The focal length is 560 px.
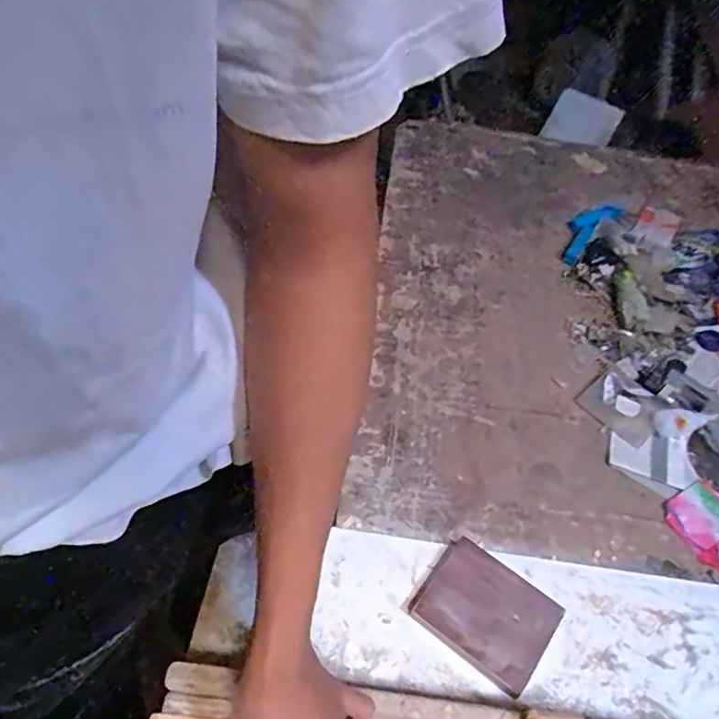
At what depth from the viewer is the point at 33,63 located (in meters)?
0.17

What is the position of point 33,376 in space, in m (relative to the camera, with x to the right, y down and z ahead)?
(-0.139, 0.008, 0.243)

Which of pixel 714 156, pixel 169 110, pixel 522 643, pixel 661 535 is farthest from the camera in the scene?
pixel 714 156

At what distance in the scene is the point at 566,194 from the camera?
0.96 metres

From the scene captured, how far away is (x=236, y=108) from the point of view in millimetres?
227

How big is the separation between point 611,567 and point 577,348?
0.956 ft

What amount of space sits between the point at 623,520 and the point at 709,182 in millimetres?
684

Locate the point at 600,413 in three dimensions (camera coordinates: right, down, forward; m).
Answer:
(0.288, 0.065, 0.658)

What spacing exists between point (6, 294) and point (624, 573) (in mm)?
559

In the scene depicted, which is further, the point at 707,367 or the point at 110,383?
the point at 707,367

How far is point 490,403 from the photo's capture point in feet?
2.21

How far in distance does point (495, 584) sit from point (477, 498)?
0.11m

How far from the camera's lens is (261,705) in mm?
334

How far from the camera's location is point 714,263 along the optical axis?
80.1cm

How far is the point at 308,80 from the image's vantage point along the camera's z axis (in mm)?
210

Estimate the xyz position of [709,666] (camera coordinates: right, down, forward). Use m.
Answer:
(0.316, 0.278, 0.483)

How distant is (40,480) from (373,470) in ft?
1.19

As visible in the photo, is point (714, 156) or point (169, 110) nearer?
point (169, 110)

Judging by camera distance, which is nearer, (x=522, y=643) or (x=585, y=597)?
(x=522, y=643)

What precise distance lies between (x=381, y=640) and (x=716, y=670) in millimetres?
304

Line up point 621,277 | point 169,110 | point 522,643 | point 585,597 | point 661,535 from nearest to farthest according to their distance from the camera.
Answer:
1. point 169,110
2. point 522,643
3. point 585,597
4. point 661,535
5. point 621,277

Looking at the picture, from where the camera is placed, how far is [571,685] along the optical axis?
1.535ft

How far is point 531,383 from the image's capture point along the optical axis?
0.69 metres
